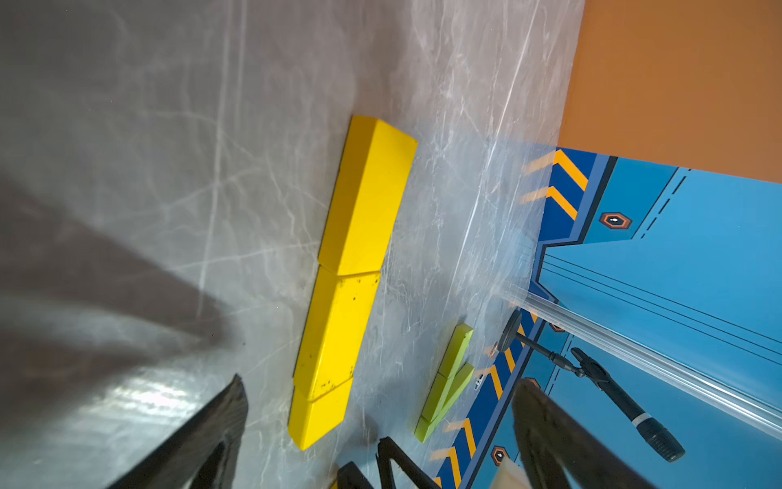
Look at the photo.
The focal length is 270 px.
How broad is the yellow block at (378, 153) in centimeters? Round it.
about 3 centimetres

